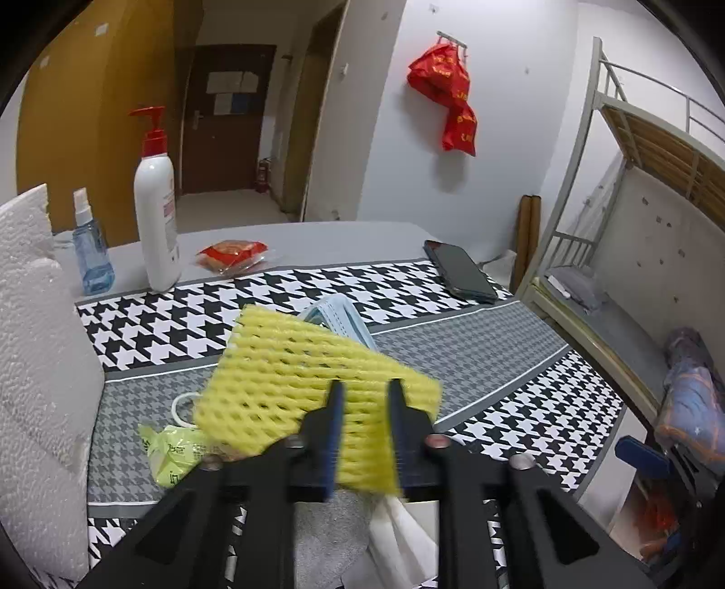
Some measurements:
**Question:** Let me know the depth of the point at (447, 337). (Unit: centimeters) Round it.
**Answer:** Estimated at 28 centimeters.

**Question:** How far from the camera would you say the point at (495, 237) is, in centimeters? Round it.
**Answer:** That's 189 centimeters.

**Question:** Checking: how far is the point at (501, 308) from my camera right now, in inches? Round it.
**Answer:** 14 inches from the camera.

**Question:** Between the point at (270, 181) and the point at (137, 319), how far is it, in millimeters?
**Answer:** approx 3455 millimeters

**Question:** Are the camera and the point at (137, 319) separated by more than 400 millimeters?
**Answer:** nope

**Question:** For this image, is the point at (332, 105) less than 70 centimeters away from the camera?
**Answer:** nope

